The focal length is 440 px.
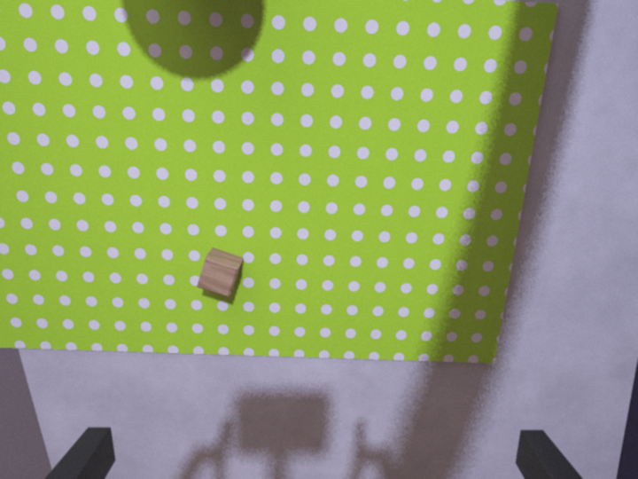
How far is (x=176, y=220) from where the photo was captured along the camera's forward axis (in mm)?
333

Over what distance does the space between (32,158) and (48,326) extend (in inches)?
5.37

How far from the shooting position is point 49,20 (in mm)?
293

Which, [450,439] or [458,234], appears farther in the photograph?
[450,439]

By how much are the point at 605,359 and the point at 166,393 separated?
378 millimetres

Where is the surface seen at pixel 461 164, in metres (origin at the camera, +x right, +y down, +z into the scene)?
(0.105, -0.055, 0.323)

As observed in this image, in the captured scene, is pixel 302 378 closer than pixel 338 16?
No

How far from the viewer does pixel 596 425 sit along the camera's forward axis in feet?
1.290

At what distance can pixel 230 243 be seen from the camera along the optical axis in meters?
0.339

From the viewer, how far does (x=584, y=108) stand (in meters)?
0.315

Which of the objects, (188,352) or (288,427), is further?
(288,427)

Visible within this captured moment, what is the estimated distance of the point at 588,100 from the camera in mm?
313

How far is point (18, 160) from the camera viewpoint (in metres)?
0.319

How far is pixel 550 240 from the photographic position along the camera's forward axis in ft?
1.125

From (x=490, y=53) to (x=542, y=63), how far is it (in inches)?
1.48

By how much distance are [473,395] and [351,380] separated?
10.8cm

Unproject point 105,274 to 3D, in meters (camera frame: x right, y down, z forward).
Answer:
(-0.168, 0.028, 0.345)
